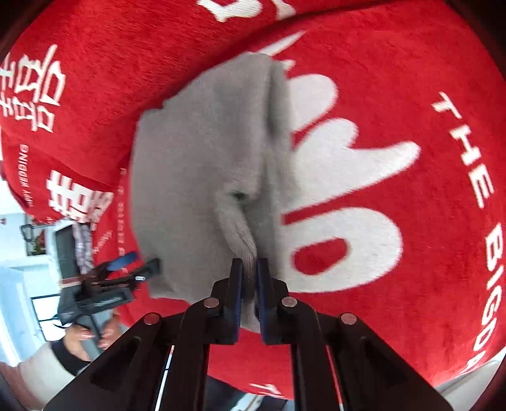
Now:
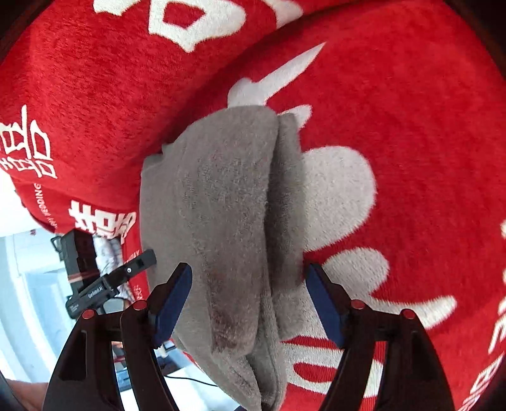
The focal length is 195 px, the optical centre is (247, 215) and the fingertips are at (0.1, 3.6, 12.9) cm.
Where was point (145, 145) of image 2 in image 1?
[157, 93]
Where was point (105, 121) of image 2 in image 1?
[133, 63]
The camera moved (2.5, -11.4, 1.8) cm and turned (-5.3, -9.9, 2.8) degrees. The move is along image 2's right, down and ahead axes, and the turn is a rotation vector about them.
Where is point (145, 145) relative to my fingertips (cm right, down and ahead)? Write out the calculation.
Match in image 1: (157, 93)
Lens distortion: too large to triangulate
Depth by eye: about 22.6 cm
Right of the camera: about -13.8 cm
Down from the camera: about -9.5 cm
Offset = (right, down, depth) - fingertips = (-13.8, -9.5, 22.6) - (0.1, 3.6, 12.9) = (-13.9, -13.1, 9.7) cm
Between the fingers? no
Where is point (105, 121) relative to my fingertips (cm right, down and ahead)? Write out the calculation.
Match in image 1: (133, 63)
Lens distortion: too large to triangulate
Depth by eye: about 16.0 cm
Right of the camera: about -16.3 cm
Down from the camera: about -10.8 cm
Offset = (right, down, depth) - fingertips = (-16.3, -10.8, 16.0) - (0.1, 3.6, 12.9) = (-16.4, -14.4, 3.1) cm
Between the fingers? no
